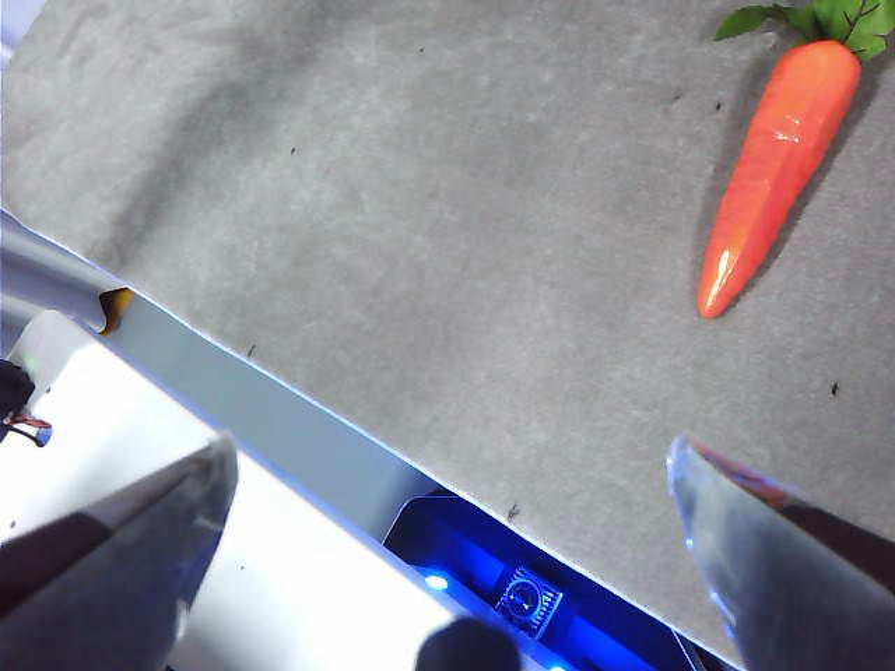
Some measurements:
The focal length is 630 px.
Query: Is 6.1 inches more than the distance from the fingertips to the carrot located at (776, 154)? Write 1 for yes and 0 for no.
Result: 0
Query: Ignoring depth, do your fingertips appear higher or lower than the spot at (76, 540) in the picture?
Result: higher
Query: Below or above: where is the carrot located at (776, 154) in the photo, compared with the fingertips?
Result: above
